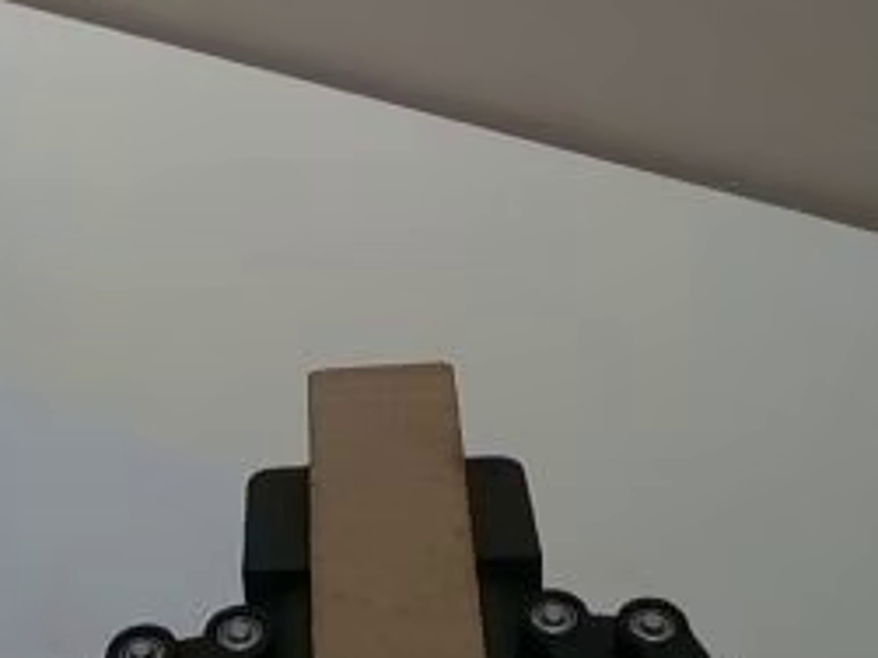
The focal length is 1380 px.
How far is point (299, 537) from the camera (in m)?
0.154
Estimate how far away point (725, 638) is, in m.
0.297
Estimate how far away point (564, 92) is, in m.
0.460
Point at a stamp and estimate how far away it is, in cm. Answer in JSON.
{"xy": [397, 554], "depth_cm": 14.7}
